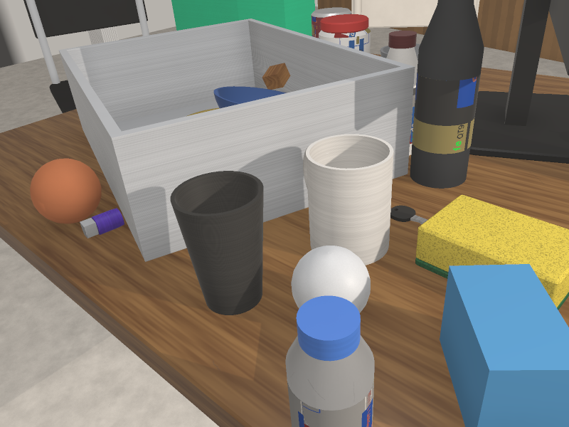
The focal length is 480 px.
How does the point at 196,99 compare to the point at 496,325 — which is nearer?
the point at 496,325

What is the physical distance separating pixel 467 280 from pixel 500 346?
52mm

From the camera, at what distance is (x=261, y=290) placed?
380 millimetres

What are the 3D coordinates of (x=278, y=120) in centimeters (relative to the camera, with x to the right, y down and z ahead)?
(-0.5, -8.4, 43.9)

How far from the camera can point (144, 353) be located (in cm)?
36.5

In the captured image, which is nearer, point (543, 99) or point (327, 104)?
point (327, 104)

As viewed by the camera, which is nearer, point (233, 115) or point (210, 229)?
point (210, 229)

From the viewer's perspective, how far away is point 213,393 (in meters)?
0.310

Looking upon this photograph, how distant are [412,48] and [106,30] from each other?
2146 millimetres

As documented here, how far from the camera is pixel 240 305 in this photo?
36.6cm

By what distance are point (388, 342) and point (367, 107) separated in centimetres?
24.2

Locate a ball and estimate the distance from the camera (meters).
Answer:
(331,276), 0.323 meters

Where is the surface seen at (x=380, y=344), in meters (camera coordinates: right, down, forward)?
(0.066, 0.090, 0.336)

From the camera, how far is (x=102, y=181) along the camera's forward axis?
58.7cm

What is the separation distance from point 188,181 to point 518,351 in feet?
0.783

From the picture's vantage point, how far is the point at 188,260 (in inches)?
17.14

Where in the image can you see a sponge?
(495, 243)

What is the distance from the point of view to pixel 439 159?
19.59 inches

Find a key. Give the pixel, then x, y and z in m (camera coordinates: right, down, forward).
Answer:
(405, 214), at (0.117, 0.001, 0.469)

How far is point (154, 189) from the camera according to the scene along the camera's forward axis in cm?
41.2

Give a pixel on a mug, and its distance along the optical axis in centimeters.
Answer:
[350, 193], 37.4 centimeters
